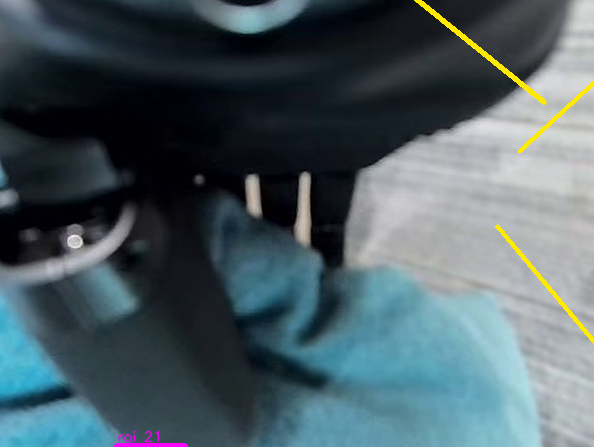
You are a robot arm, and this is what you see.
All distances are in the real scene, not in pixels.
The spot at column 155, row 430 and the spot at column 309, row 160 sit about 69 mm from each other.
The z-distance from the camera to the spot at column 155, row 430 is 75 mm.
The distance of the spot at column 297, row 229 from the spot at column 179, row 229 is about 59 mm.
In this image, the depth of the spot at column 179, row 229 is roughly 70 mm.
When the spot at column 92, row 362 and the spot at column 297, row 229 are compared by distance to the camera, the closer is the spot at column 92, row 362.
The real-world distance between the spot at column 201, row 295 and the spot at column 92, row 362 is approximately 24 mm.
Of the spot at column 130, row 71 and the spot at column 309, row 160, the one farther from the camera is the spot at column 309, row 160.
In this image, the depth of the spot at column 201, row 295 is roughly 74 mm.
